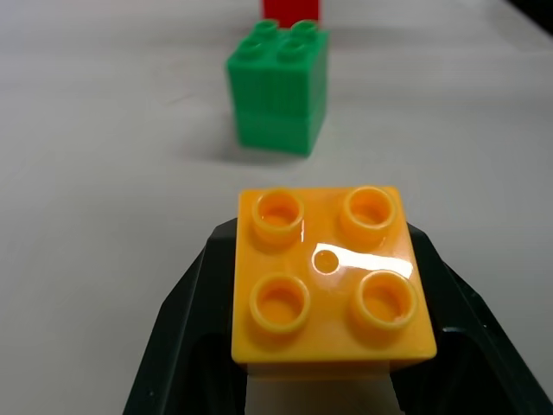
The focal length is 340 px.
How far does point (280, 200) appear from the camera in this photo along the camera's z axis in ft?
0.234

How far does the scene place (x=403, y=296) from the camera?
0.197 ft

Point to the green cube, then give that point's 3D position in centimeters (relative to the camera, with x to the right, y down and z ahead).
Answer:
(278, 86), at (0.1, -4.7, 13.2)

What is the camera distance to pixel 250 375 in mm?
68

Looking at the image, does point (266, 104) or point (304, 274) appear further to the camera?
point (266, 104)

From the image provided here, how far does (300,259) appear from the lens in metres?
0.065

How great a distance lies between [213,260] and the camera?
2.88 inches

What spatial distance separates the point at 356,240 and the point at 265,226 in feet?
0.059

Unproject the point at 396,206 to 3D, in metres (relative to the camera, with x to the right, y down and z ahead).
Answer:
(0.024, 0.000, 0.070)

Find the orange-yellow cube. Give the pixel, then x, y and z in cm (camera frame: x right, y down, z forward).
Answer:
[330,280], at (1.0, 1.3, 6.3)

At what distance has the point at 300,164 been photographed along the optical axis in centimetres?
15.1

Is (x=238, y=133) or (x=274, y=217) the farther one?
(x=238, y=133)

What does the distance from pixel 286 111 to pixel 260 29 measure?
0.038 m

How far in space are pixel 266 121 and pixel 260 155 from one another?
17mm

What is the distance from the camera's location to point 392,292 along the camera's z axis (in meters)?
0.061

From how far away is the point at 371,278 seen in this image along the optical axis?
6.1cm

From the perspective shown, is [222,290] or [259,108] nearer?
[222,290]

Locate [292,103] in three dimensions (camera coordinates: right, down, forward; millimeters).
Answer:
(6, -42, 136)
